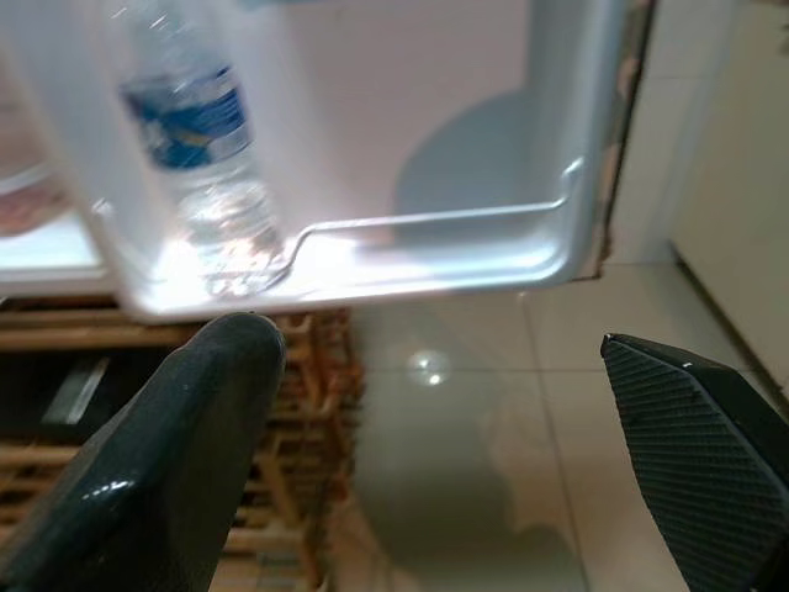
### To keep a napkin apart from the bottle at (176, 79), which side of the photo, right or left, should it be placed on?
(A) left
(B) right
B

### If the bottle at (176, 79) were knocked straight sideways toward the farther of the photo's left and right edges, which edge would it head for, right or left?
(A) left
(B) right
B

### Sharing only one half of the picture, left or right, which half would mostly show the blue label at (192, 123)?
(A) left
(B) right
A

